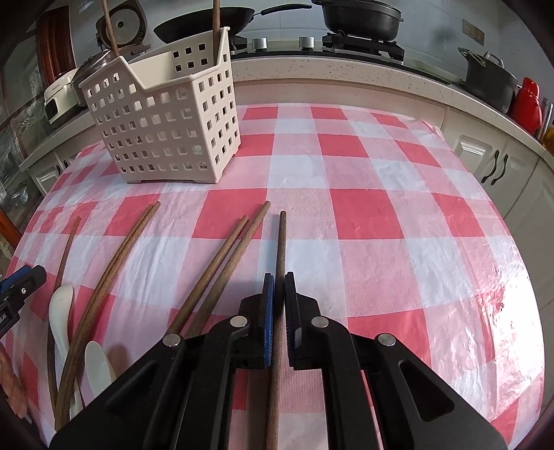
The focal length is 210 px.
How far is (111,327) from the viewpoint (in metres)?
0.109

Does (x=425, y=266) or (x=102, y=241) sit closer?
(x=425, y=266)

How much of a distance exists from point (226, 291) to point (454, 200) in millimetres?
241

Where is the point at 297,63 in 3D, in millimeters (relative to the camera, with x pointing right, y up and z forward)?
(32, 270, 273)

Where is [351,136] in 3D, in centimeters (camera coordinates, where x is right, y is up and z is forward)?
(9.7, 12.2, 25.4)

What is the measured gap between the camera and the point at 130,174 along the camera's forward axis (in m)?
0.204

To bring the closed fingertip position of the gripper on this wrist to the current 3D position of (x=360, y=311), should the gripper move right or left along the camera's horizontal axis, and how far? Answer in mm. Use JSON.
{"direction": "right", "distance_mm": 49}

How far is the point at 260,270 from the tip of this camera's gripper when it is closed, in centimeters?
1.9

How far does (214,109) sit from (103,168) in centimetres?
26.4

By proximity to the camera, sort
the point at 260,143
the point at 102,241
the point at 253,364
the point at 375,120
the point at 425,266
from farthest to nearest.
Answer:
1. the point at 375,120
2. the point at 260,143
3. the point at 102,241
4. the point at 425,266
5. the point at 253,364

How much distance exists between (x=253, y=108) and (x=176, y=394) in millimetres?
396

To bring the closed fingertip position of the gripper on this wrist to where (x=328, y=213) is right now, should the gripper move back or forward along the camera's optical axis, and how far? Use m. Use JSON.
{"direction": "forward", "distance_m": 0.039}

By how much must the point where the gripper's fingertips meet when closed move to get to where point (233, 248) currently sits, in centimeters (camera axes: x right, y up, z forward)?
(-3.3, 2.2, 2.3)

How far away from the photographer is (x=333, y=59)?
0.866 ft

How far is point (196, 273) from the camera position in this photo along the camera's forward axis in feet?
0.456

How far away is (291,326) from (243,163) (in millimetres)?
186

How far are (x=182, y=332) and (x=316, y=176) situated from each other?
173 mm

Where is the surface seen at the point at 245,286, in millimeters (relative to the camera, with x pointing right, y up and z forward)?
(-21, -37, 132)

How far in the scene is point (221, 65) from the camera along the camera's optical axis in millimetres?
149

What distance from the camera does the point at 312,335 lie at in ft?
0.226

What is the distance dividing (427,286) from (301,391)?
0.359 feet

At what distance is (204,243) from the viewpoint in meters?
0.155

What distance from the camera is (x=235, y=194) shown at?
18.8 cm

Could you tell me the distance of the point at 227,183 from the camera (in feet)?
0.654

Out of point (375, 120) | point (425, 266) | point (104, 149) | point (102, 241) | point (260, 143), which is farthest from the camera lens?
point (104, 149)

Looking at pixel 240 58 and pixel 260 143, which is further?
pixel 240 58

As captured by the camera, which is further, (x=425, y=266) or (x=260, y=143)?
(x=260, y=143)
